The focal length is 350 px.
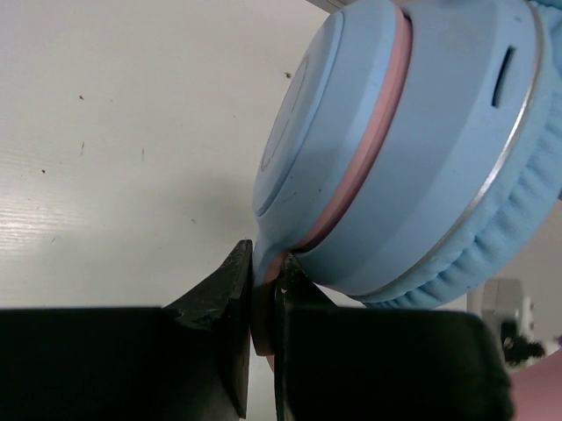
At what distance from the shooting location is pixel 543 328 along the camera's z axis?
2.174 feet

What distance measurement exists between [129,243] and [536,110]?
402mm

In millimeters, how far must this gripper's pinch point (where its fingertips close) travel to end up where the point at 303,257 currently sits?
41

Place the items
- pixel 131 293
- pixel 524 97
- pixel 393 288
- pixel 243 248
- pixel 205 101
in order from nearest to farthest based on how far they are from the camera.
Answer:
pixel 524 97, pixel 393 288, pixel 243 248, pixel 131 293, pixel 205 101

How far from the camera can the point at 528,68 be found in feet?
0.25

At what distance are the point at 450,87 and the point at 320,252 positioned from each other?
0.184 ft

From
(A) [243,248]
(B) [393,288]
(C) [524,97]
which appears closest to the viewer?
(C) [524,97]

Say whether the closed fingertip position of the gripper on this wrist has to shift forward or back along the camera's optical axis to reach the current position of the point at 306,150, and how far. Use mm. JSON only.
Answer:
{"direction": "back", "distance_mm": 52}

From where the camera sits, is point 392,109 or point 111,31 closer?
point 392,109

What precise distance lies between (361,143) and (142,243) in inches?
14.67

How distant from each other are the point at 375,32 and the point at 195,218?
1.258ft

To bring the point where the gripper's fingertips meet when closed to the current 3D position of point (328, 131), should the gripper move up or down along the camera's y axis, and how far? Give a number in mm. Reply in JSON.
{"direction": "up", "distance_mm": 39}

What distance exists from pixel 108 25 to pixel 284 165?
413 millimetres

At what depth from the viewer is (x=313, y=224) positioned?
0.10m

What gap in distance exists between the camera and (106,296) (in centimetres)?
38.2

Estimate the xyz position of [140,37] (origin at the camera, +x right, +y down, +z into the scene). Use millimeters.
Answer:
(-173, -217, 420)

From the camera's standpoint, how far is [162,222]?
0.42 metres

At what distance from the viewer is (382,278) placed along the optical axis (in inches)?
3.87

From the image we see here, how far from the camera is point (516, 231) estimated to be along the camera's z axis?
0.287ft

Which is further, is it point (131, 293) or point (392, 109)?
point (131, 293)

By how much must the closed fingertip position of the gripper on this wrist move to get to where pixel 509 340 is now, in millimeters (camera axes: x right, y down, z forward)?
(164, 71, 86)

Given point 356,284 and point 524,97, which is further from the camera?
point 356,284

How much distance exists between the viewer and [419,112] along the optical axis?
0.08 meters

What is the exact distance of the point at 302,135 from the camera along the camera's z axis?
0.10m

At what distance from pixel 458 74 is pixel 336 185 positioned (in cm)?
3.9

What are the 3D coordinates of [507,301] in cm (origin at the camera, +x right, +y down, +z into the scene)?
(16.1, 6.2, 24.3)

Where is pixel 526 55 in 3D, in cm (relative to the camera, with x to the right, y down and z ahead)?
(5.5, -3.6, 7.7)
